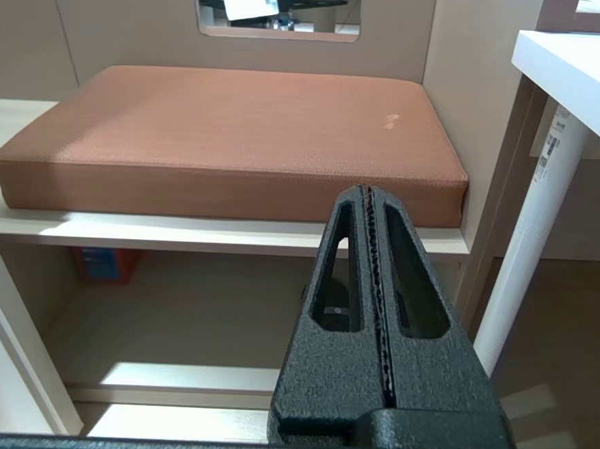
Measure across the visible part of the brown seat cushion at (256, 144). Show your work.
True size ≈ 64.1 cm
Opposite edges: (17, 134), (454, 153)
Size in the image = √((454 - 17)² + (153 - 134)²) = 437 px
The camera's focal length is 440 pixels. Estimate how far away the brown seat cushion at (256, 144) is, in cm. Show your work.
Distance from the camera = focal length × true size / size in the image = 440 × 64.1 / 437 = 64.5 cm
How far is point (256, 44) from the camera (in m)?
0.908
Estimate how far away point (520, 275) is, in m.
0.536
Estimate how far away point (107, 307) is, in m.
0.926
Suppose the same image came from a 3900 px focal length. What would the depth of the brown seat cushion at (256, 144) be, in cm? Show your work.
Distance from the camera = focal length × true size / size in the image = 3900 × 64.1 / 437 = 572.1 cm
